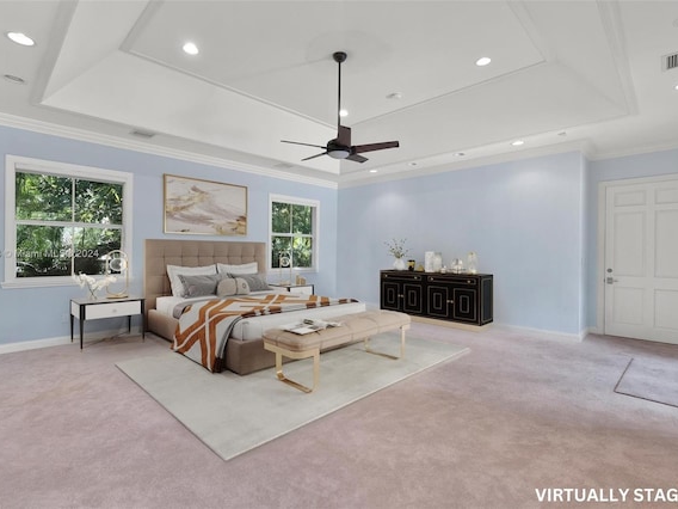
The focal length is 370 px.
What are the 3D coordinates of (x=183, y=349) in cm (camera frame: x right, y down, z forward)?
(-173, 105, 405)

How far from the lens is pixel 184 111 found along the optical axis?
450 centimetres

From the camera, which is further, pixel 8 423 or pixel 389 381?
pixel 389 381

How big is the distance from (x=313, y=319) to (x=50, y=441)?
230 centimetres

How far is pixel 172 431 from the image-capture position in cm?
242

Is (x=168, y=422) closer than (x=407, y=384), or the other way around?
(x=168, y=422)

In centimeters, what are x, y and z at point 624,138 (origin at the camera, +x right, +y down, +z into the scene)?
(369, -151, 490)

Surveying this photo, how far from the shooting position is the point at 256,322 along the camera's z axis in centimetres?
360

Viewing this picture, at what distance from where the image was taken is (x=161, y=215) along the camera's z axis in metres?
5.29

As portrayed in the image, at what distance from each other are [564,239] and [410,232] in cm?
249

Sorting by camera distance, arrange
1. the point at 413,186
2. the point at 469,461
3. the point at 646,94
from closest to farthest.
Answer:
1. the point at 469,461
2. the point at 646,94
3. the point at 413,186

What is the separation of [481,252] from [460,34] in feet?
12.7

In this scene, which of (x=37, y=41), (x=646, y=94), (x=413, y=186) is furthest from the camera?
(x=413, y=186)

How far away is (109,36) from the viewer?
2773 millimetres

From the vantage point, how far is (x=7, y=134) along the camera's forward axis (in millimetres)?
4034

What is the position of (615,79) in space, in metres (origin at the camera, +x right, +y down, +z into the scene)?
(2.38, -1.51, 3.27)

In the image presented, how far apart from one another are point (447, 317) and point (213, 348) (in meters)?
3.76

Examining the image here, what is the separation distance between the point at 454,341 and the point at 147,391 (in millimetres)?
3684

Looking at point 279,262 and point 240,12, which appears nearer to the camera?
point 240,12

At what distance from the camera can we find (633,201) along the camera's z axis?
17.3 ft

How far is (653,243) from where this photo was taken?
513 cm

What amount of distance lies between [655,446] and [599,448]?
38cm

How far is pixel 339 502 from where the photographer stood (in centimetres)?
180
